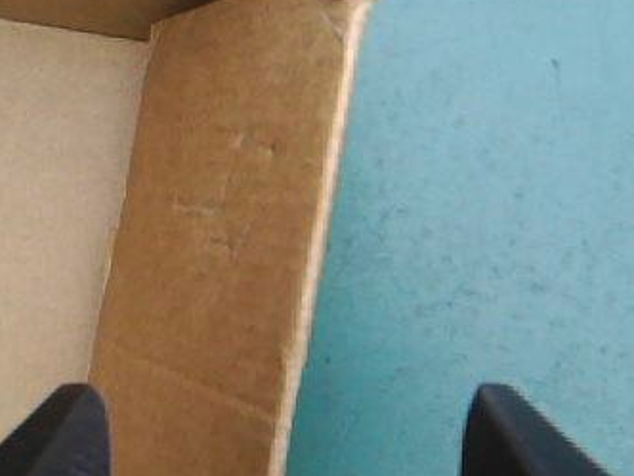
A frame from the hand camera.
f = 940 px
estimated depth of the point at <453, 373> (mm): 288
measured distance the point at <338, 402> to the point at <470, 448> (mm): 172
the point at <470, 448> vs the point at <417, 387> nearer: point at <470, 448>
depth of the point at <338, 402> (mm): 286
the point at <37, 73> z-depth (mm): 276
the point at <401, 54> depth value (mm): 295
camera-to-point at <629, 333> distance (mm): 290
